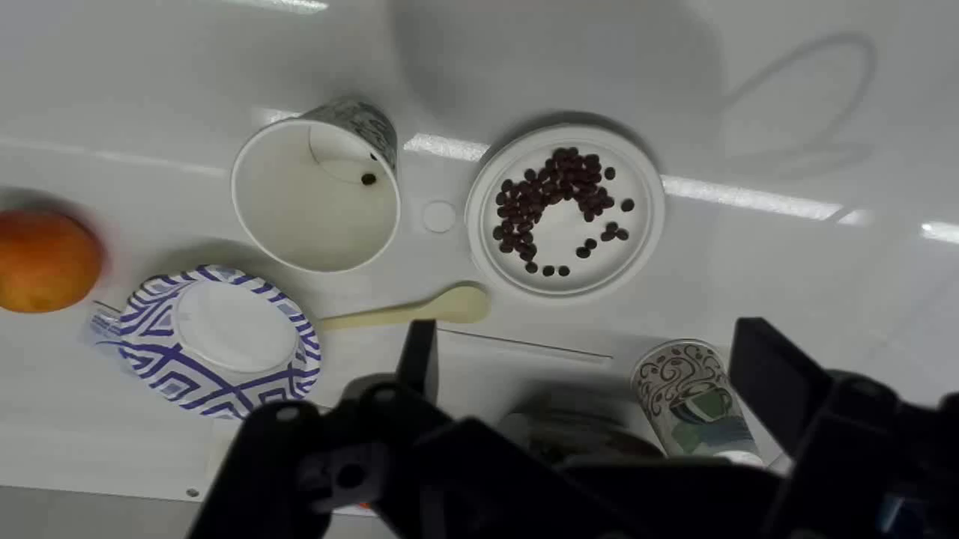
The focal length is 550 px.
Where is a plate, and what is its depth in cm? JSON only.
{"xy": [652, 212], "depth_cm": 41.7}
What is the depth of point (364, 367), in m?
0.498
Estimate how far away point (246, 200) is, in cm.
30.0
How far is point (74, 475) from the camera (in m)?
0.571
